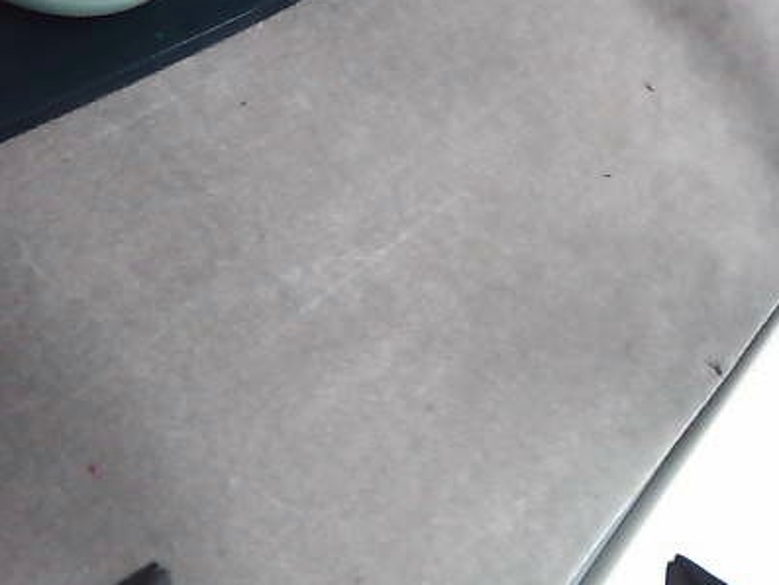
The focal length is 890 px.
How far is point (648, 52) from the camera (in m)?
0.488
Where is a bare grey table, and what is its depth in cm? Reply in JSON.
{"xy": [367, 330], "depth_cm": 34.5}
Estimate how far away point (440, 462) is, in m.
0.338
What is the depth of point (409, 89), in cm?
40.2
